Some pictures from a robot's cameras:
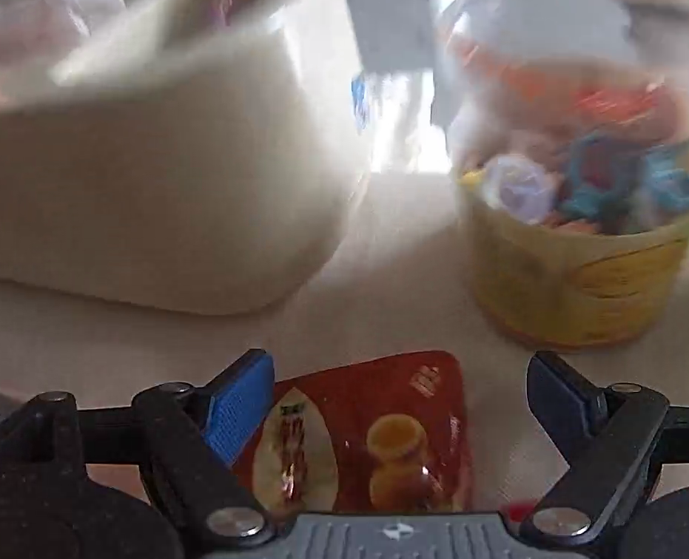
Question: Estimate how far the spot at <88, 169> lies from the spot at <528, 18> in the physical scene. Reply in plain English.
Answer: I'd say 131 millimeters.

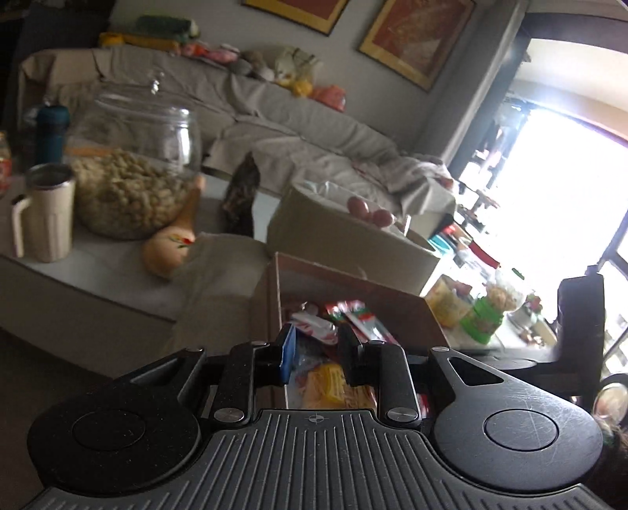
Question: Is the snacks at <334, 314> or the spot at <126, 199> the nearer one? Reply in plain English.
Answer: The snacks at <334, 314>, it seems.

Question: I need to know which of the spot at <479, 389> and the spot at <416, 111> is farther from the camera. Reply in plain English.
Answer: The farther one is the spot at <416, 111>.

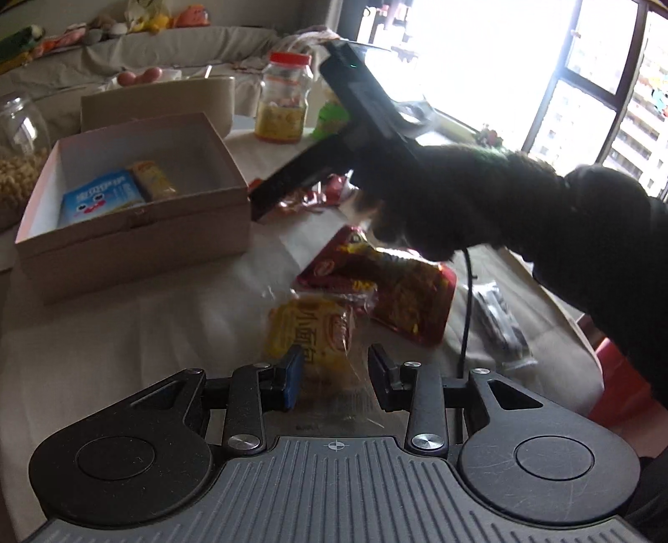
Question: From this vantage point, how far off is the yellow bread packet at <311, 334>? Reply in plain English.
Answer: The depth is 162 millimeters.

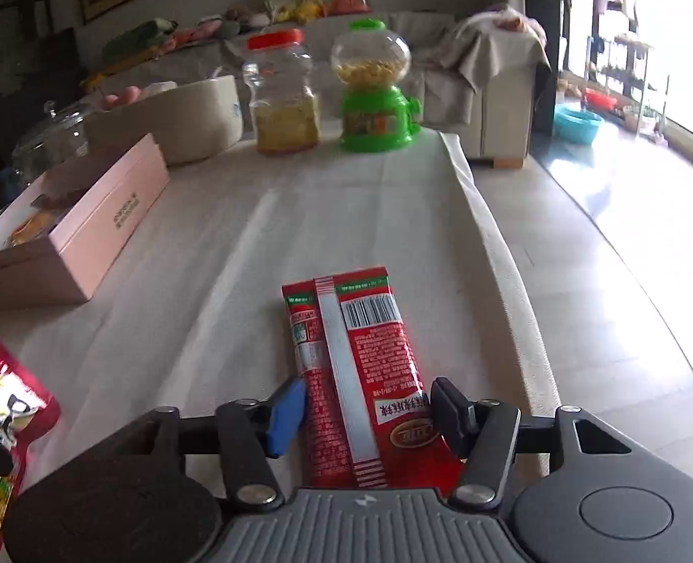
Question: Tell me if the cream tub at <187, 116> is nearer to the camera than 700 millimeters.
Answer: Yes

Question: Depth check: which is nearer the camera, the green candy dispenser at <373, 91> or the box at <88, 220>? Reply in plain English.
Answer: Looks like the box.

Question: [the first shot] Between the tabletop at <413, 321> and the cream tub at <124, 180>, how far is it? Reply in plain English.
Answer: Estimated: 108 millimeters.

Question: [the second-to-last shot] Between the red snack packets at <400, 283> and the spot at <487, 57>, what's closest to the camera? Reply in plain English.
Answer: Looks like the red snack packets at <400, 283>.

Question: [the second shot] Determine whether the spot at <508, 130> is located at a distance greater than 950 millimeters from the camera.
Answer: Yes

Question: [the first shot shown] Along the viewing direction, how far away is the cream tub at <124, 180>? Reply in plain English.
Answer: Estimated at 157 millimeters.

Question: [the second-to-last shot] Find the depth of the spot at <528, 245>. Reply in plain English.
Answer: The camera is 218 millimeters from the spot at <528, 245>.

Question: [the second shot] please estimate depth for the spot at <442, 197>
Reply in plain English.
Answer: Roughly 1562 millimeters from the viewpoint.

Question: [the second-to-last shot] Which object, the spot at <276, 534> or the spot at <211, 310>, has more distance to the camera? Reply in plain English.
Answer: The spot at <211, 310> is further.

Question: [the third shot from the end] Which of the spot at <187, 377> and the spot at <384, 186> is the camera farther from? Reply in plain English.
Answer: It's the spot at <384, 186>.

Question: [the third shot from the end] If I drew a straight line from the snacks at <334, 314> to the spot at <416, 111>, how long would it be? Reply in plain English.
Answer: That's roughly 2258 millimeters.

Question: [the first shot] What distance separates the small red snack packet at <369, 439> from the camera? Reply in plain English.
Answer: The depth is 155 millimeters.

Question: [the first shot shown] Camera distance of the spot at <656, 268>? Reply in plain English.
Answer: Roughly 142 millimeters.

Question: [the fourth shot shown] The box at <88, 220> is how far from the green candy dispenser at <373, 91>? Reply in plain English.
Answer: Looks like 303 millimeters.

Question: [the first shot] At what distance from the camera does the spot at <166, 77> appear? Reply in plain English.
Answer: Its depth is about 133 millimeters.

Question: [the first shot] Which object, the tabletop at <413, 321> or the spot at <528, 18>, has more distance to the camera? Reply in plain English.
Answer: The tabletop at <413, 321> is further away.

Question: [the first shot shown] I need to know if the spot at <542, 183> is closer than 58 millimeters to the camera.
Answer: No

